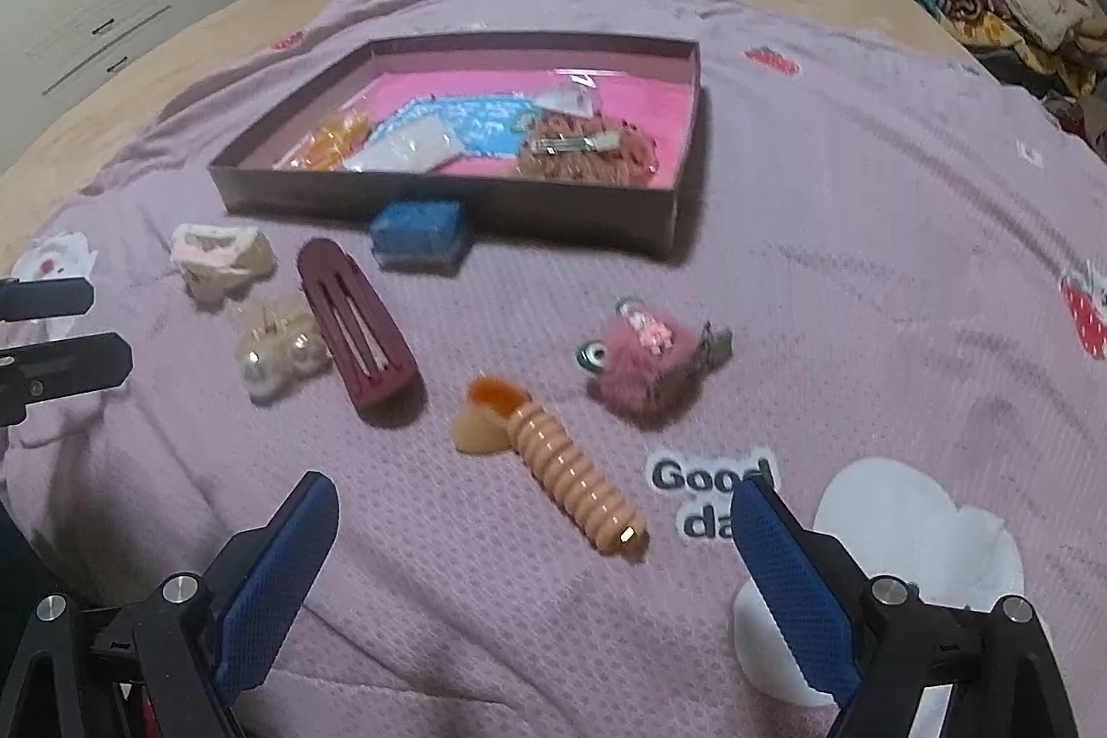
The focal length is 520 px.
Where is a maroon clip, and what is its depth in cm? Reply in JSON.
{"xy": [356, 326], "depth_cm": 22.6}
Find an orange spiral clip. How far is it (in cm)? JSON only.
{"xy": [564, 470], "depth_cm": 17.0}
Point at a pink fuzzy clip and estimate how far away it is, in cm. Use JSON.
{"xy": [645, 360], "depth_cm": 17.8}
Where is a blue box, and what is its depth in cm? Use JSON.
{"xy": [417, 232], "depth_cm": 23.5}
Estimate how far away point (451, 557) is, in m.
0.162
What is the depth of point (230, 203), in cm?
30.8
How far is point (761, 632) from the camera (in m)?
0.134
